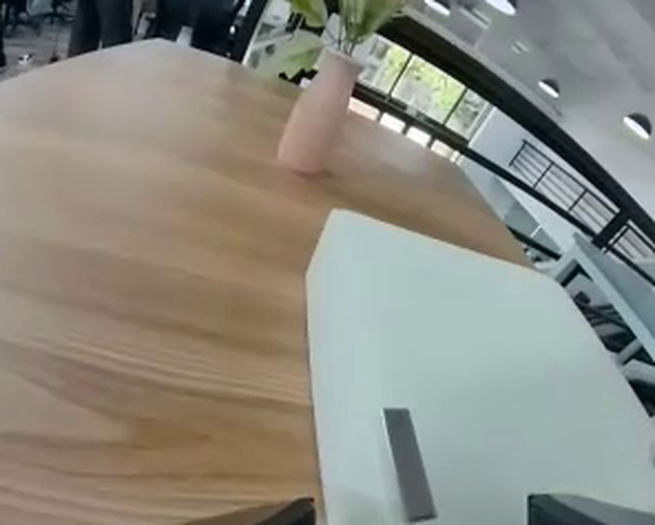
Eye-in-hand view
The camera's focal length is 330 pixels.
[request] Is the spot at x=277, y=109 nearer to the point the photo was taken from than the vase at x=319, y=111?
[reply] Nope.
